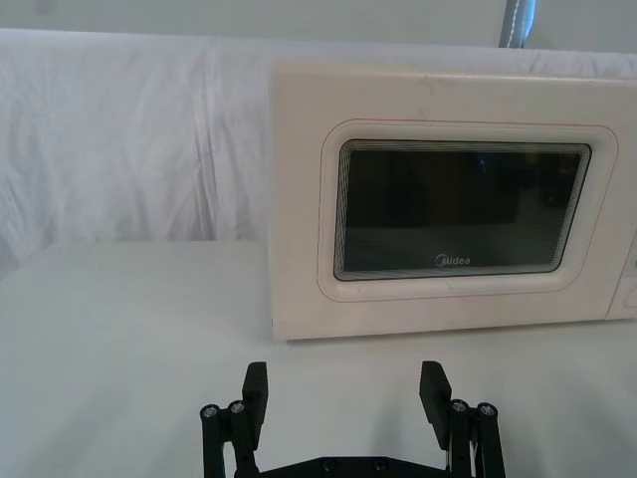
### Where in the image can you see the white draped cloth?
(129, 140)

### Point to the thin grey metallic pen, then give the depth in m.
no thin grey metallic pen in this image

